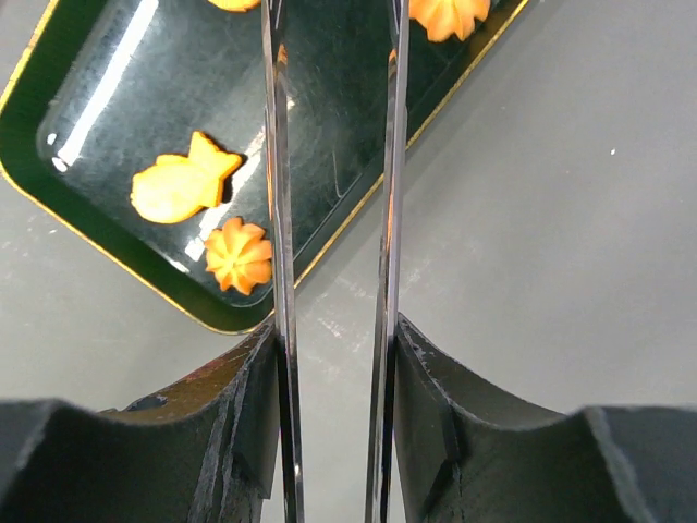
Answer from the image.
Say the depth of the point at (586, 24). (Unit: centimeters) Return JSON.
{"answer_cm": 21.9}
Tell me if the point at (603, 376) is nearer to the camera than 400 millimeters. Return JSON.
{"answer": true}
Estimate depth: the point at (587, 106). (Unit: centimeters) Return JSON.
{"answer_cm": 23.0}
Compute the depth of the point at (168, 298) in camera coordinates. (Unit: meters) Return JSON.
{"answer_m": 0.246}
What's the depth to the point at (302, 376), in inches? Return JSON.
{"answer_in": 11.1}
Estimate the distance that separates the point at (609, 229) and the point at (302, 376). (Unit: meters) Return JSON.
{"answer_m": 0.208}
